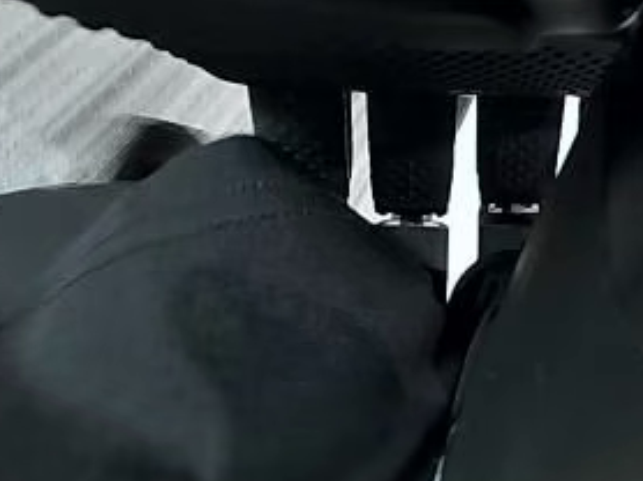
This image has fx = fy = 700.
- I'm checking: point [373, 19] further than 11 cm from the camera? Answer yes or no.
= No.
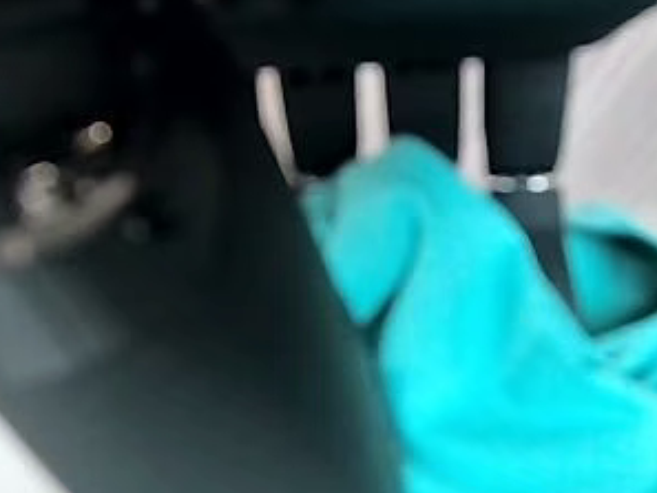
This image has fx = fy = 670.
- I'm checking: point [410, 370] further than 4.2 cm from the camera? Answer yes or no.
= Yes.
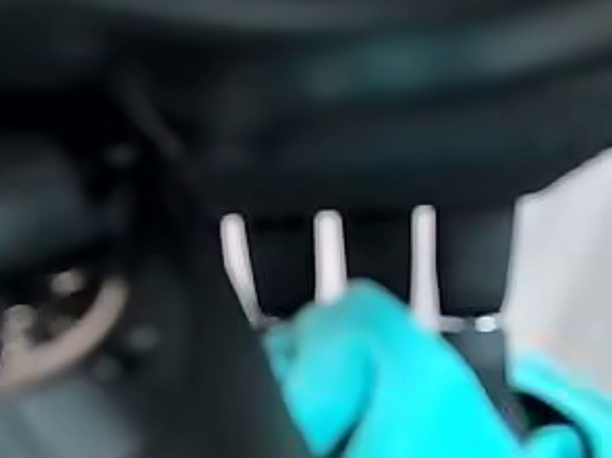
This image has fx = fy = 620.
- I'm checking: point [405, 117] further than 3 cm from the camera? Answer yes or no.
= Yes.
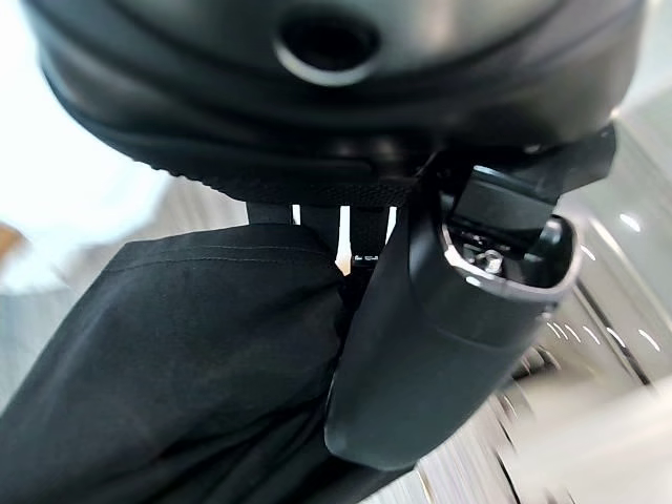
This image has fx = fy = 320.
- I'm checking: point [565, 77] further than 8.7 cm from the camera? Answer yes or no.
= No.
